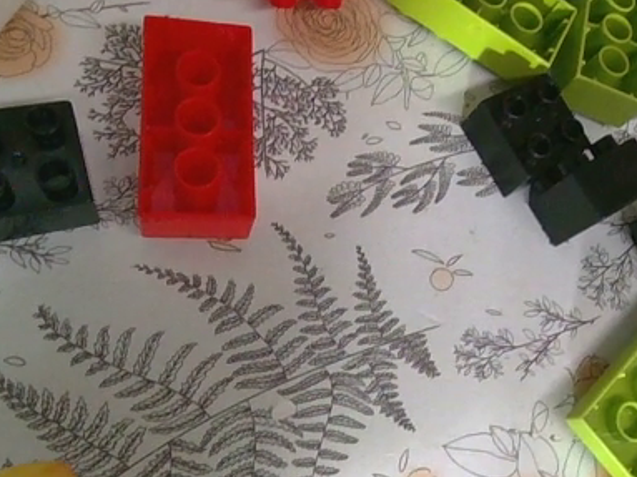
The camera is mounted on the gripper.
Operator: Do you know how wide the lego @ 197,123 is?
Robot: About 3.2 cm.
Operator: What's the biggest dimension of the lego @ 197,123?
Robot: About 6.6 cm.
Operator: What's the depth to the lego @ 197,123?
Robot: About 18.9 cm.
